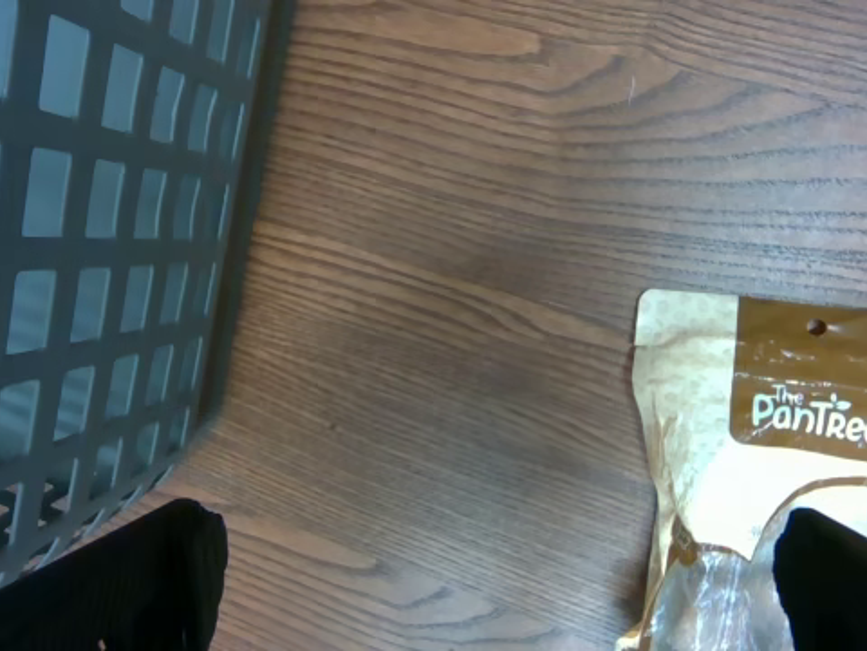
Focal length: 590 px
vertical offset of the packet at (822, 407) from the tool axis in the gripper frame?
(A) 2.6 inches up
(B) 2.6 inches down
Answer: (B) 2.6 inches down
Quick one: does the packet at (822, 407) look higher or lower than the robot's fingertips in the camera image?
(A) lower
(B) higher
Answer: (B) higher
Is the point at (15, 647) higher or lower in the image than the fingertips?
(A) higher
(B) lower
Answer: (B) lower
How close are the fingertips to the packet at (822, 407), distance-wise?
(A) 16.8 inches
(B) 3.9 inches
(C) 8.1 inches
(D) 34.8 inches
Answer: (C) 8.1 inches
